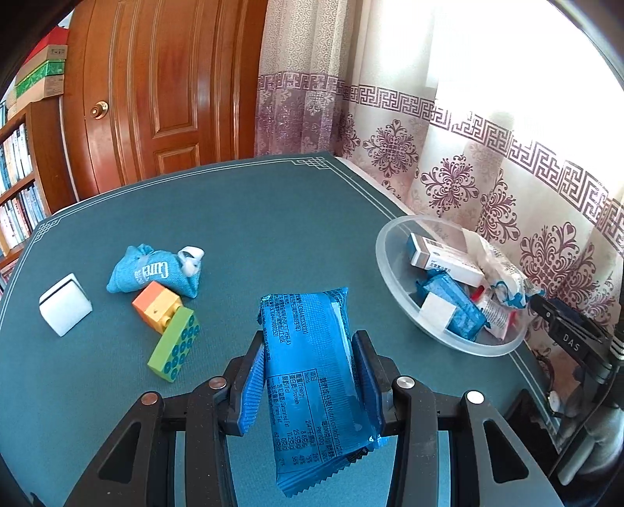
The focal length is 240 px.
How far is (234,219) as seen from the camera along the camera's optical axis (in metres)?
0.32

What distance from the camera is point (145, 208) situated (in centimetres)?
31.9

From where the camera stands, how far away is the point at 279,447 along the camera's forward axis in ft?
0.26

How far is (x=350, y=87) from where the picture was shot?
1.646 ft

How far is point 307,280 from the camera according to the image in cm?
25.7

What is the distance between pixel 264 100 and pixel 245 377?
2.340ft

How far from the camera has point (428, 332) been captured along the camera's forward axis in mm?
192

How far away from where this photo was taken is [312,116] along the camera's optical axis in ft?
1.62

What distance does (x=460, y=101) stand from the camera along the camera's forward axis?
247 mm

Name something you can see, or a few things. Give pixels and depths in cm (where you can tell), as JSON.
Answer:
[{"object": "white box", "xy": [64, 308]}, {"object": "blue cloth pouch", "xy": [152, 273], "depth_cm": 18.8}, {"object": "blue snack packet", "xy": [312, 374], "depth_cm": 9.6}, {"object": "bookshelf", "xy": [16, 187]}, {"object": "orange-yellow block", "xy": [156, 306], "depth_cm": 17.2}, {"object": "green block", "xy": [176, 349], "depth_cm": 15.9}]

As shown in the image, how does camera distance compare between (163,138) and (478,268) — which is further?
(163,138)

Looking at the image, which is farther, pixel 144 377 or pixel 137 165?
pixel 137 165

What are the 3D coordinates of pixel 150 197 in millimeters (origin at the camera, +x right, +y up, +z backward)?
(-294, 139, -344)

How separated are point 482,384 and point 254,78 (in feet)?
3.59

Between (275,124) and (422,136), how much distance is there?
1.166ft

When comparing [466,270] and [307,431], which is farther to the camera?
[466,270]

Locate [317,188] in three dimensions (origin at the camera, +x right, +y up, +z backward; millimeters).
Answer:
(6, 153, -409)

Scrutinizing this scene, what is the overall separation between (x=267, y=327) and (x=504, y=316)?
0.27m
